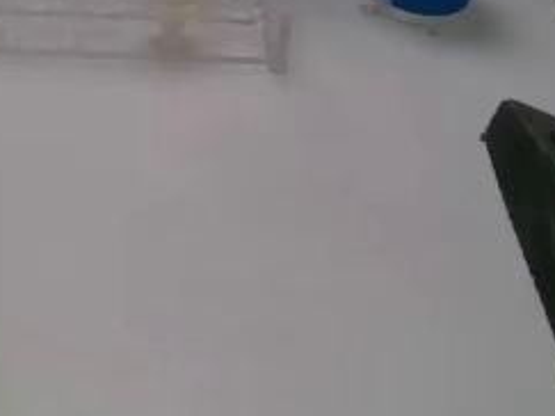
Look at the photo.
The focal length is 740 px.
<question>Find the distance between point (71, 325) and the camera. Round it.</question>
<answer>Its depth is about 27 centimetres.</answer>
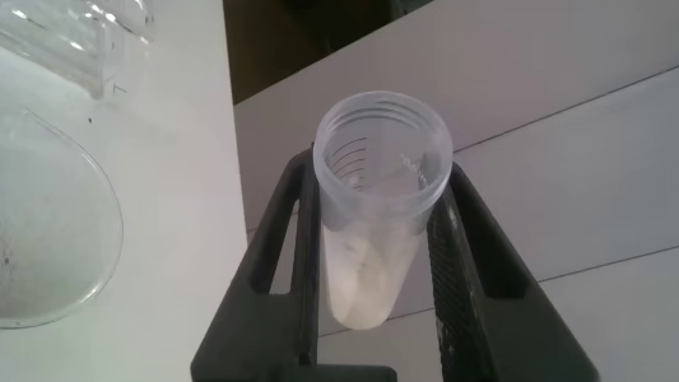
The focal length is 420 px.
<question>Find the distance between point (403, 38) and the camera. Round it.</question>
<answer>Its depth is about 110 centimetres.</answer>
